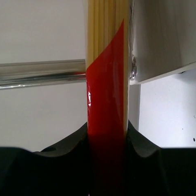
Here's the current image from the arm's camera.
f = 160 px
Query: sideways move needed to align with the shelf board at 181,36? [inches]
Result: From here, 1.9 inches to the right.
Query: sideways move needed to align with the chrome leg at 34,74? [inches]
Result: From here, 2.9 inches to the left.
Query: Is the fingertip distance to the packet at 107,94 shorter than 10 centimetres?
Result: Yep.
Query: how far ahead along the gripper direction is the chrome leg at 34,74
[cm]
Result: Around 3.4 centimetres to go.
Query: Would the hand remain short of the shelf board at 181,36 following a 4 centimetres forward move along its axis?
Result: Nope.
